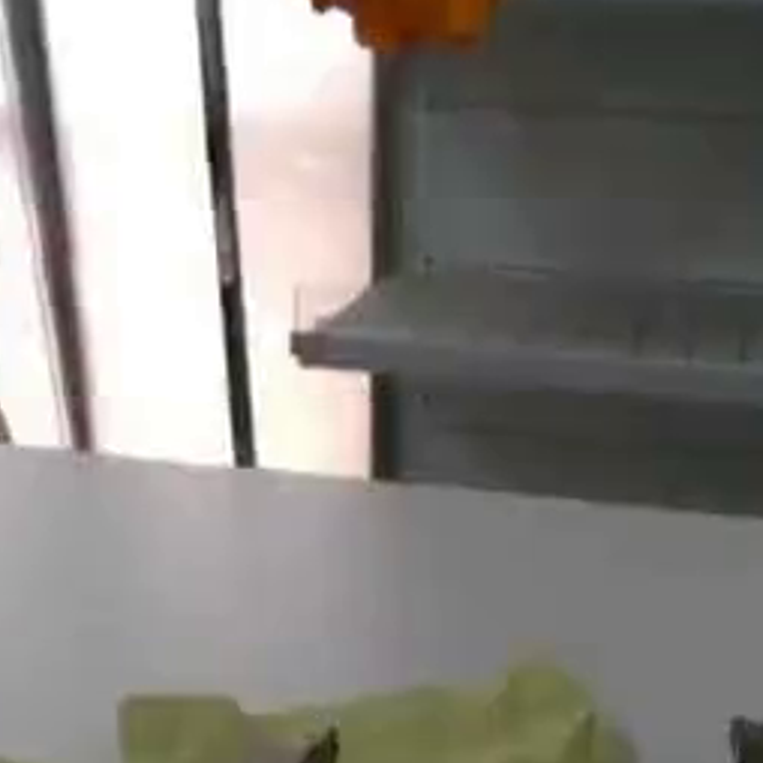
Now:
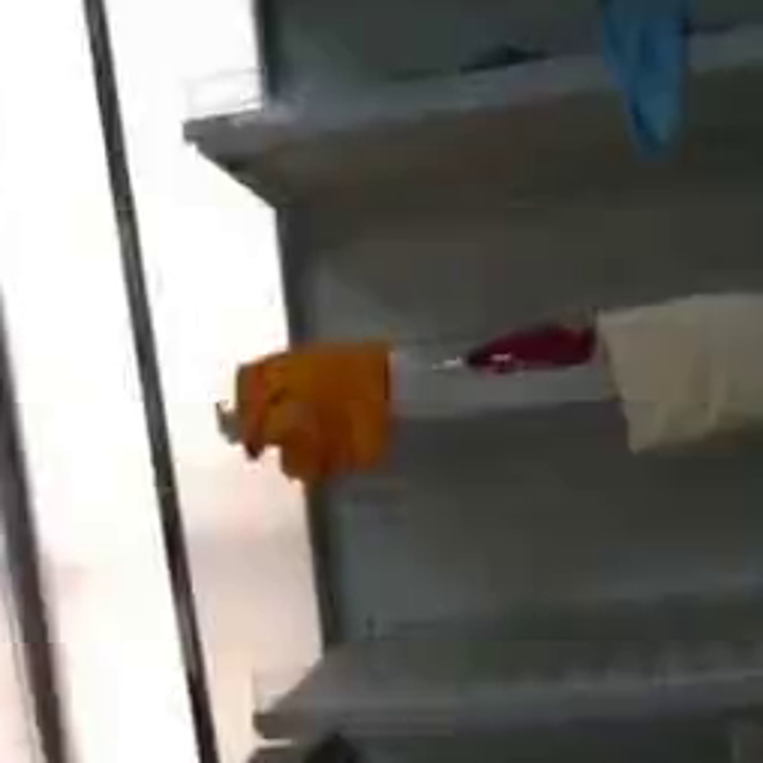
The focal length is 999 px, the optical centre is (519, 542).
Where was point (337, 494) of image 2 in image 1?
[413, 92]
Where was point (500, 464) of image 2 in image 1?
[609, 87]
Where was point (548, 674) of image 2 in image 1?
[630, 343]
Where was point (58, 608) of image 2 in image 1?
[79, 187]
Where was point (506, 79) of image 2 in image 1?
out of view
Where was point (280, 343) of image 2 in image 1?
out of view
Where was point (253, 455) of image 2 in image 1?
[320, 9]
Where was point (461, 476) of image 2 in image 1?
[560, 95]
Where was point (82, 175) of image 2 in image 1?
out of view
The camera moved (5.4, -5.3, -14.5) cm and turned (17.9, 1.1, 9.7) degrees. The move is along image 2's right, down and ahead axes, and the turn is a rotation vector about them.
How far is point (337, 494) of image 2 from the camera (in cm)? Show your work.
Same point in image 1: (413, 92)
Lens distortion: small
Without the rotation = (413, 92) rotated by (-17.9, -1.1, -9.7) degrees = (359, 452)
Disparity in y = 452 - 494 = -42 px
Pixels from centre = 452 - 542 = -90 px
Depth = (focal length * move down - pixels from centre * move ahead) / disparity = (999 * (-5.3) - (-90) * (-14.5)) / (-42) = (-5294.7 - 1305) / (-42) = -6599.7 / (-42) = 157.1 cm
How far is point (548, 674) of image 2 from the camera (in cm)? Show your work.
Same point in image 1: (630, 343)
Lens distortion: small
Without the rotation = (630, 343) rotated by (-17.9, -1.1, -9.7) degrees = (601, 643)
Disparity in x = 601 - 548 = 53 px
Pixels from centre = 601 - 519 = 82 px
Depth = (focal length * move right - pixels from centre * move ahead) / disparity = (999 * 5.4 - 82 * (-14.5)) / 53 = (5394.6 - (-1189)) / 53 = 6583.6 / 53 = 124.2 cm
